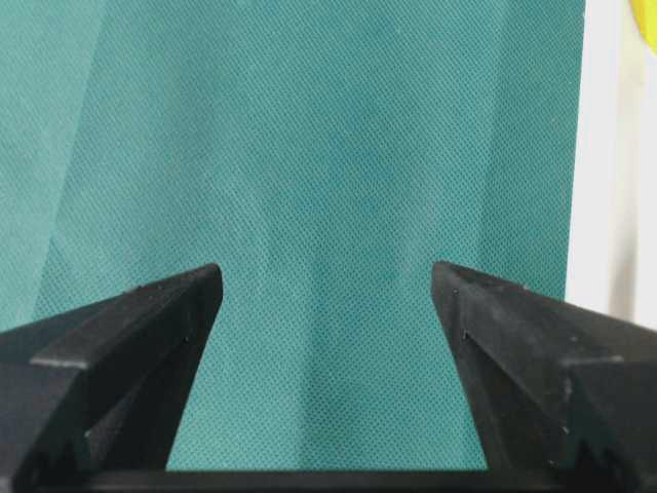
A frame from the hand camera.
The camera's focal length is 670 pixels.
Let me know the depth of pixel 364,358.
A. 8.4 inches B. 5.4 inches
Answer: A
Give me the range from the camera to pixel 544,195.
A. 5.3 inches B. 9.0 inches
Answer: B
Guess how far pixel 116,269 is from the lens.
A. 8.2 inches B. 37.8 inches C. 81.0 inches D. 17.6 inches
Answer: A
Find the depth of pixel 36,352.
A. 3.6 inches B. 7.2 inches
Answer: A
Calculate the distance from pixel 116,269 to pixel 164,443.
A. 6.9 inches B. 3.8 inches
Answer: B
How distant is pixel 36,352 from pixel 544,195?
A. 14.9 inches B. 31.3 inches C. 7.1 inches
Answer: C
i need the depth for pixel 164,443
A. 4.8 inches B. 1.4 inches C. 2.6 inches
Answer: A
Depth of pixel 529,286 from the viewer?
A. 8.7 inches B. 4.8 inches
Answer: A
